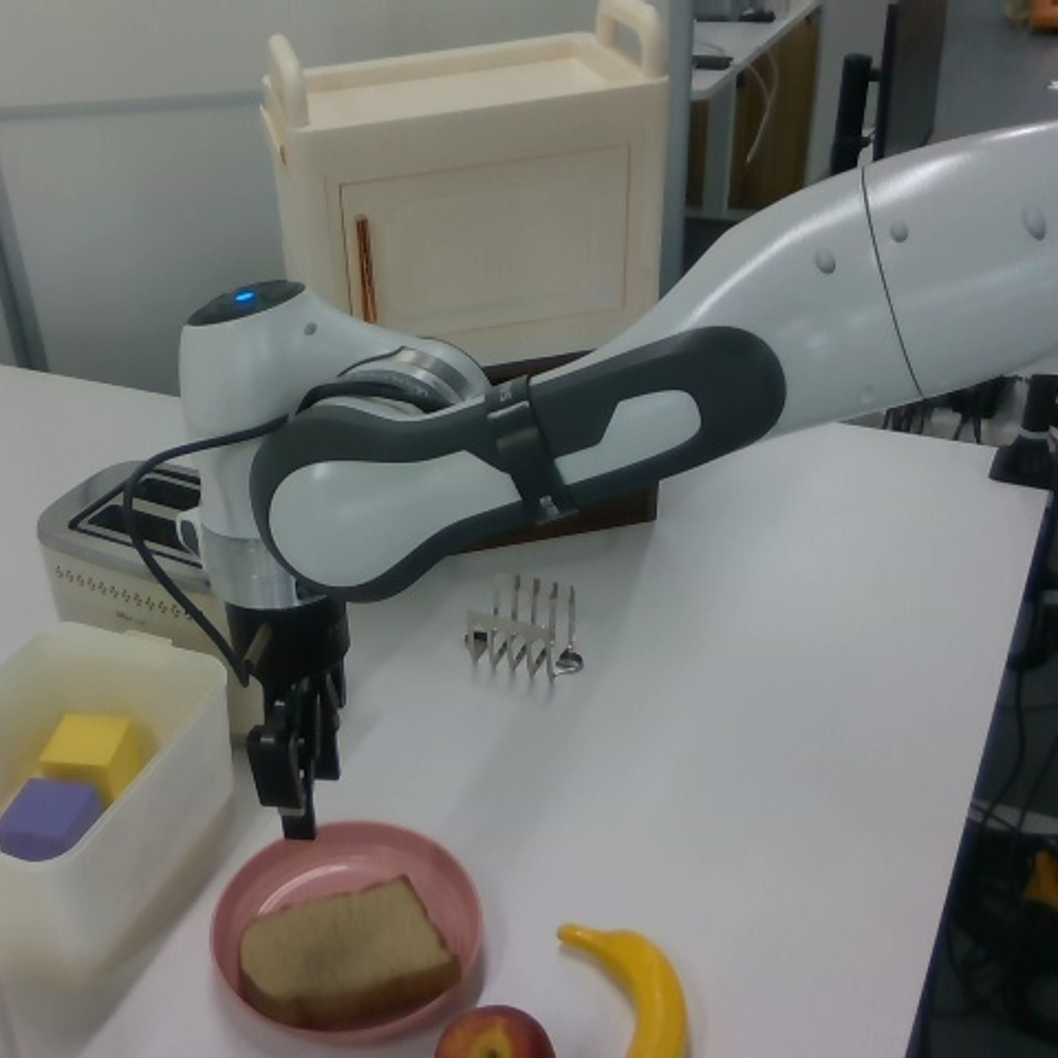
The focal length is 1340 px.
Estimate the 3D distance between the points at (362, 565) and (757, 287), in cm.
21.8
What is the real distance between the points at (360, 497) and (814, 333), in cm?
21.3
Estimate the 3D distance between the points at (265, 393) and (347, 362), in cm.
4.7
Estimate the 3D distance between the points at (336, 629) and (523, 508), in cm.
22.4
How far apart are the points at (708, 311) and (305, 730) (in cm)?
38.3
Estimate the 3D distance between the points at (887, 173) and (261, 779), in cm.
48.0
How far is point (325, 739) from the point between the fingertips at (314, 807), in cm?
4.6
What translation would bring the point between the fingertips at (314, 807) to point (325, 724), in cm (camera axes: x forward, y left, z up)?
0.4, -0.7, 5.5
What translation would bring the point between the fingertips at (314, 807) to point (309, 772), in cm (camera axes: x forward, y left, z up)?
-5.5, 0.1, 3.4
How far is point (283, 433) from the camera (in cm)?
65.3
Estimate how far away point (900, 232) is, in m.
0.566
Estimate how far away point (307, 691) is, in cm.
84.0
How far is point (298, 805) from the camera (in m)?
0.825
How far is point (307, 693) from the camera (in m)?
0.840
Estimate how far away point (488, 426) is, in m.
0.607
